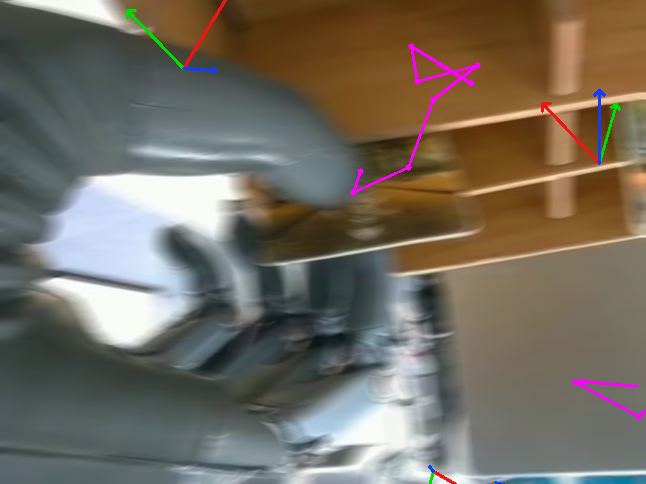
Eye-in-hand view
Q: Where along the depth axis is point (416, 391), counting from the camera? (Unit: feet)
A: 6.3 feet
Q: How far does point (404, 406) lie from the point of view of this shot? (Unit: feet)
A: 6.3 feet
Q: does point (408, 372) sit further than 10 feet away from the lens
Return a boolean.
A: false
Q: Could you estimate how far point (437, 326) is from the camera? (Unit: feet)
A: 6.6 feet
